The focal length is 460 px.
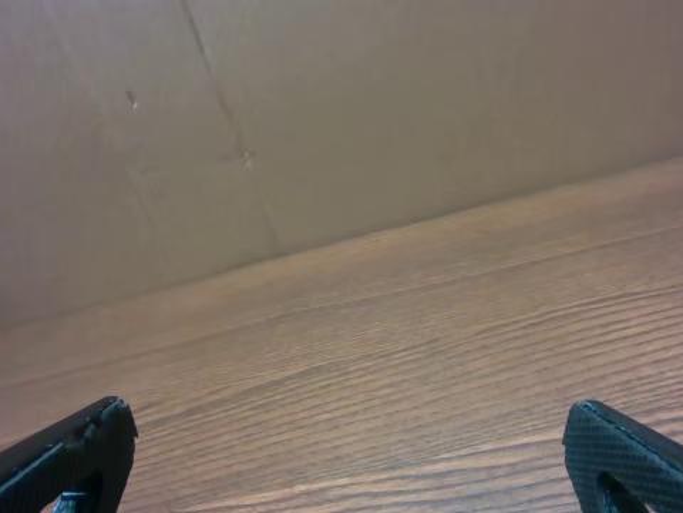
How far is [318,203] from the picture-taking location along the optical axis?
0.626 m

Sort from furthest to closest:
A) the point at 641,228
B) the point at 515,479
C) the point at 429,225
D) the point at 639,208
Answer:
the point at 429,225 → the point at 639,208 → the point at 641,228 → the point at 515,479

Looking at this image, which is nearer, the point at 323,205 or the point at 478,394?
the point at 478,394

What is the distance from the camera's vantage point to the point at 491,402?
1.069 feet

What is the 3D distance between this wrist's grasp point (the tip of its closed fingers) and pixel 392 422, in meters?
0.257

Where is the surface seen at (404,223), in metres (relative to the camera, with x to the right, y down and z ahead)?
(0.089, -0.047, 0.646)

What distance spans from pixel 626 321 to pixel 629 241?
0.133m

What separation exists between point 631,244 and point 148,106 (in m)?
0.557

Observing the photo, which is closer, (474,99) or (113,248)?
(474,99)

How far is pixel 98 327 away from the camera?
24.03 inches

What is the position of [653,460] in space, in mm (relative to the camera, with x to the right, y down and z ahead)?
(47, 31, 68)

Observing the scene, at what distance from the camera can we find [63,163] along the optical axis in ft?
1.903

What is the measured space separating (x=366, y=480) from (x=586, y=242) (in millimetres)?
338

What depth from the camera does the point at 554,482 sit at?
0.262 meters

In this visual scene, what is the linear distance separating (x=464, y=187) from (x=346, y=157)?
0.548ft

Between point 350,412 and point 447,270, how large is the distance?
0.696 feet

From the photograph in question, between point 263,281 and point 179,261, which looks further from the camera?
point 179,261

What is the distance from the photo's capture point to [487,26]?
537 millimetres

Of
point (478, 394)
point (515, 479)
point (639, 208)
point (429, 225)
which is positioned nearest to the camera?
point (515, 479)

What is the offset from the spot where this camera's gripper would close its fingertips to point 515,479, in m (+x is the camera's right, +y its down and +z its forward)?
(0.102, 0.097, 0.174)

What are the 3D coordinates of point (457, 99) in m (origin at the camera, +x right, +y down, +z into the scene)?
(0.145, -0.197, 0.573)

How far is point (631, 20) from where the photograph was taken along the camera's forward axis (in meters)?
0.542

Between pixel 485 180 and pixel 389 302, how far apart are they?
25.8 cm

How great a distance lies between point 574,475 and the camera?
92mm

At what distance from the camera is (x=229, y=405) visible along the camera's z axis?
1.313 feet

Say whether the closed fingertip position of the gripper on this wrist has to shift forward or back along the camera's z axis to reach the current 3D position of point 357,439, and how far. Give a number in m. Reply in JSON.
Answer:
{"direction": "forward", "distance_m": 0.234}

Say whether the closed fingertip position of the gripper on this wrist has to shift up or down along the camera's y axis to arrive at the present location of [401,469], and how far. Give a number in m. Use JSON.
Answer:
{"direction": "down", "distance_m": 0.103}
